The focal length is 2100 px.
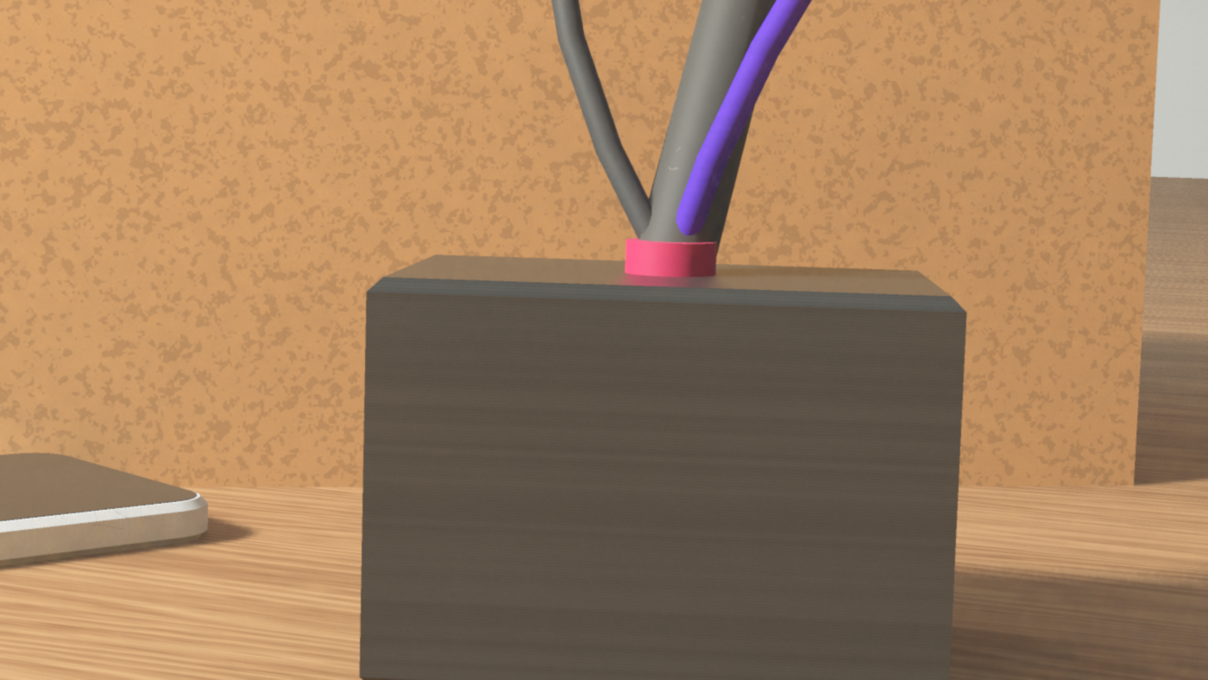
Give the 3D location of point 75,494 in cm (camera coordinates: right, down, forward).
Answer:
(-10.1, 3.0, 40.3)

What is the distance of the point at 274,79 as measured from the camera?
1.492ft

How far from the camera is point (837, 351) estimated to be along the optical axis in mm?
292

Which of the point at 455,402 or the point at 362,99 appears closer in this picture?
the point at 455,402

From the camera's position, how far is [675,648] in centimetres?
29.8

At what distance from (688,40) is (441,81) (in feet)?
0.185

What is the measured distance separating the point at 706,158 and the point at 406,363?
0.056 metres

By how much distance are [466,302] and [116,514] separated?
0.408ft

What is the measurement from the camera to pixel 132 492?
1.335ft

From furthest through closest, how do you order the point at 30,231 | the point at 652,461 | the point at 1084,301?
the point at 1084,301, the point at 30,231, the point at 652,461

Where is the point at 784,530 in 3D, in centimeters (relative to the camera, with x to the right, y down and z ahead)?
(2.5, 2.7, 29.5)

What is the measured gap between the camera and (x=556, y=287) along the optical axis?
11.62 inches

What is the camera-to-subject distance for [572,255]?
1.543ft

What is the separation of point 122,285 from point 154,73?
0.046 metres

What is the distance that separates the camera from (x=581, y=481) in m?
0.296

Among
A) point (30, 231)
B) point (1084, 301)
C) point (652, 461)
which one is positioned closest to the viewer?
point (652, 461)

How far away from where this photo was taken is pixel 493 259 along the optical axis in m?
0.342

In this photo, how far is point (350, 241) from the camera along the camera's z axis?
1.514ft

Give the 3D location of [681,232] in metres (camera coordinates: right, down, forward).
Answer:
(0.012, -0.016, 0.317)

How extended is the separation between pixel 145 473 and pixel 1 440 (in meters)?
0.031

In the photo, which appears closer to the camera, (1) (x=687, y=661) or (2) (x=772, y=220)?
(1) (x=687, y=661)

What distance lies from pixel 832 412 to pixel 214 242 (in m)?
0.203
